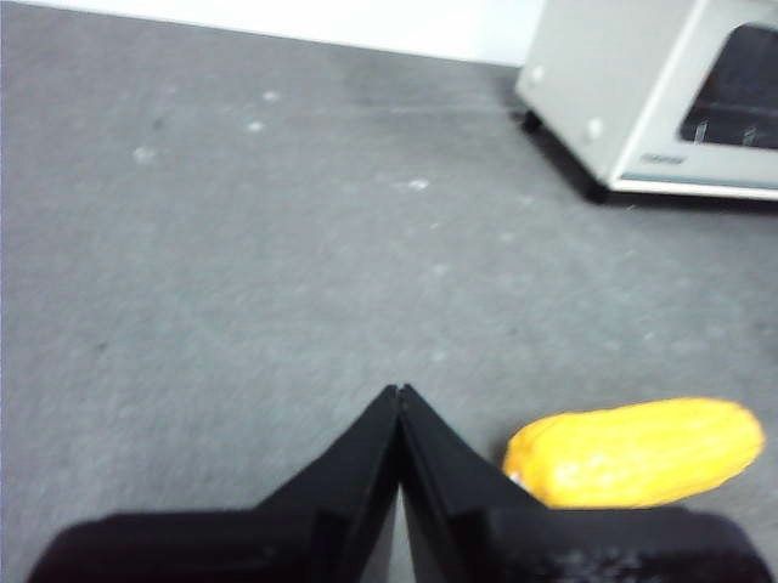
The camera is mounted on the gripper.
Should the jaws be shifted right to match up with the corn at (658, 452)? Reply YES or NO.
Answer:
YES
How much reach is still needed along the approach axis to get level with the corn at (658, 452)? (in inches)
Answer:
3.2 inches
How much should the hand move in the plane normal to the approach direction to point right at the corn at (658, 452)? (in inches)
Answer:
4.1 inches to the right / 2.6 inches down
